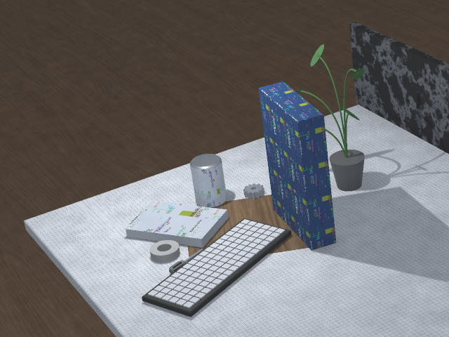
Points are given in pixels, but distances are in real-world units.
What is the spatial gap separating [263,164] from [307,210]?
0.459m

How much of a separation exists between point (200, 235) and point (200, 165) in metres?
0.193

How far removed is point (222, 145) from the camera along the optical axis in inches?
178.07

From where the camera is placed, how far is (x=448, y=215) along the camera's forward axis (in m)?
2.651

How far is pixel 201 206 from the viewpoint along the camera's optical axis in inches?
109.41

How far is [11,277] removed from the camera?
3.850 m

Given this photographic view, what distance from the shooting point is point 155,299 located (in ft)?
8.094

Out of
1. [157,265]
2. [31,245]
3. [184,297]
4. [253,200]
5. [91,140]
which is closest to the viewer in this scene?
[184,297]

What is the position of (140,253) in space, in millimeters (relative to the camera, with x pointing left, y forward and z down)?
(186, 2670, 189)

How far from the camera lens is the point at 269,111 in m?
2.602

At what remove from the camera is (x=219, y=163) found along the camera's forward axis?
109.52 inches

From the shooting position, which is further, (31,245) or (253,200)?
(31,245)

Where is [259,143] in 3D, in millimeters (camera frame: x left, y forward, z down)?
(-89, 3095, -64)

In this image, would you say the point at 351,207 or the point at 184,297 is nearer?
the point at 184,297

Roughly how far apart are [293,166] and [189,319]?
0.400 meters

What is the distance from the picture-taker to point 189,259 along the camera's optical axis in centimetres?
260.2

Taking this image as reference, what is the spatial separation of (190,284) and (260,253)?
0.591ft
